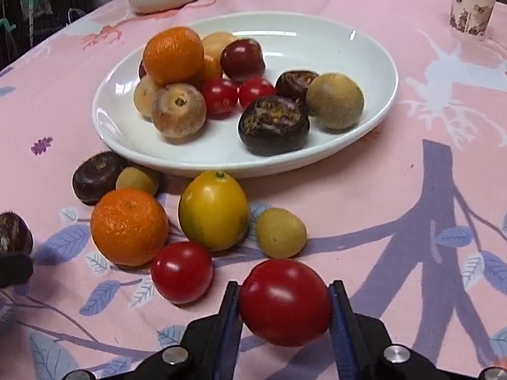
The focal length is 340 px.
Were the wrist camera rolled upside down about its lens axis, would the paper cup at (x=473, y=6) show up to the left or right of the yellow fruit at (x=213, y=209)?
left
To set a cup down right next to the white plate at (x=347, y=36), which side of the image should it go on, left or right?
right
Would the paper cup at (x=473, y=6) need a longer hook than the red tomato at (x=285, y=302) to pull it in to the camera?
yes
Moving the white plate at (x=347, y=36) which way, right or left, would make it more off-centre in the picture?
right
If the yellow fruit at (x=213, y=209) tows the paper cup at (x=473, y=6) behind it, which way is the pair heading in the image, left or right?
left
